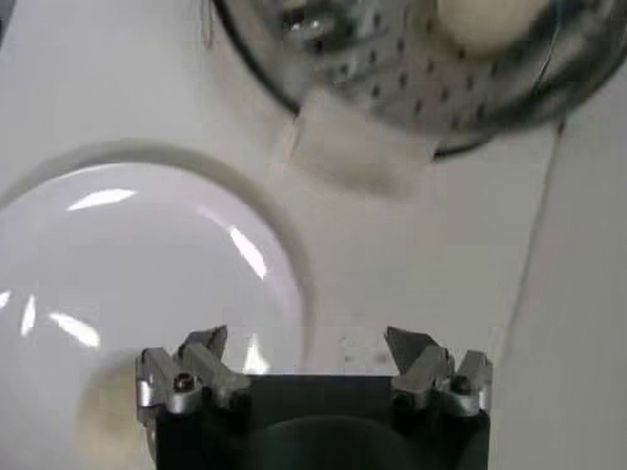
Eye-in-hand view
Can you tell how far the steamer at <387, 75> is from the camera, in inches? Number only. 12.1
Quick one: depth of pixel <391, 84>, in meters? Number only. 0.309
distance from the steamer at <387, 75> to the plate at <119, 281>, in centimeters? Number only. 29.9
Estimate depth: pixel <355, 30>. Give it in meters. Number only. 0.301
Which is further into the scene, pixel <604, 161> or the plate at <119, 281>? pixel <604, 161>
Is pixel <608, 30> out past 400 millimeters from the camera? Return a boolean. false
